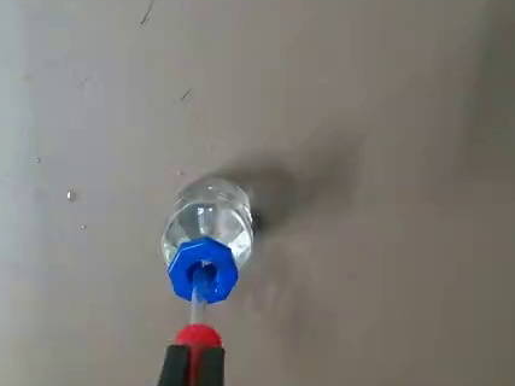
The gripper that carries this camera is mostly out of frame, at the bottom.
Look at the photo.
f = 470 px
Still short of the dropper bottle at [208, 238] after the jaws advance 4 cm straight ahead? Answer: Yep
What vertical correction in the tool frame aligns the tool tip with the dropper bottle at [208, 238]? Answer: 2.7 cm up
